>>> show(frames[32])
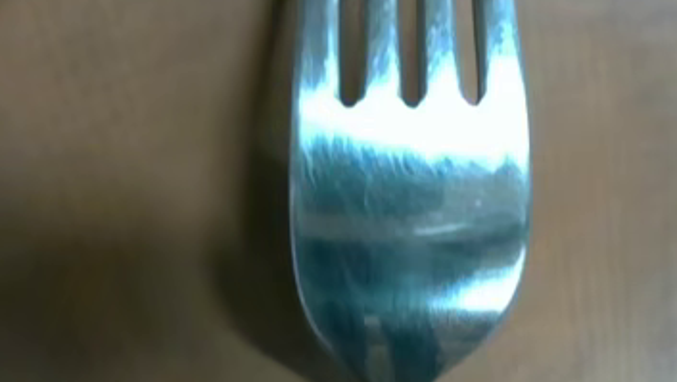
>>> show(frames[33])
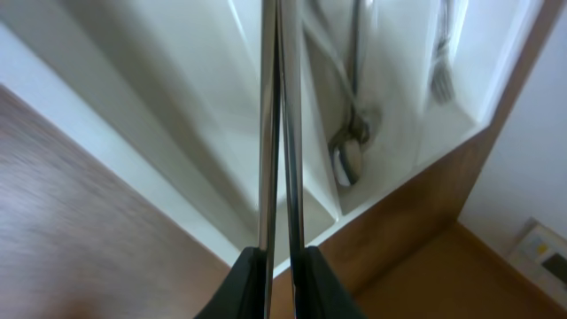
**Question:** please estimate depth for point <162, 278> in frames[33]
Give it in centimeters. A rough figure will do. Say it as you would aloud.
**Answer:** Twenty-nine centimetres

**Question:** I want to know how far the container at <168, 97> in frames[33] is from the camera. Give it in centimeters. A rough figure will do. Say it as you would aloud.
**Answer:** Eighteen centimetres

